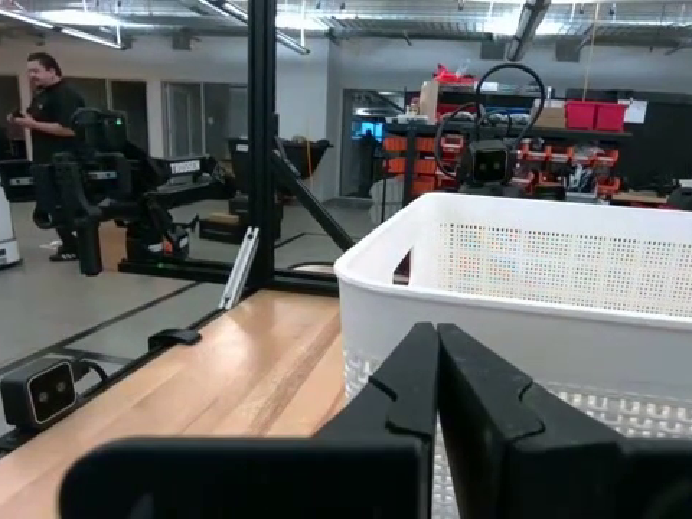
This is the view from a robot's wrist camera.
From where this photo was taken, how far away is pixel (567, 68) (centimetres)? 392.8 centimetres
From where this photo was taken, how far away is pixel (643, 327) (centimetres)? 10.9 centimetres
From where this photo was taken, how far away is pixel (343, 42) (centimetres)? 467.3 centimetres
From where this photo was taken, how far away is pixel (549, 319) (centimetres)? 12.0 centimetres
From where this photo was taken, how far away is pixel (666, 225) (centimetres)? 34.4 centimetres
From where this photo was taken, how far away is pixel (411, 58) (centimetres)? 454.5 centimetres
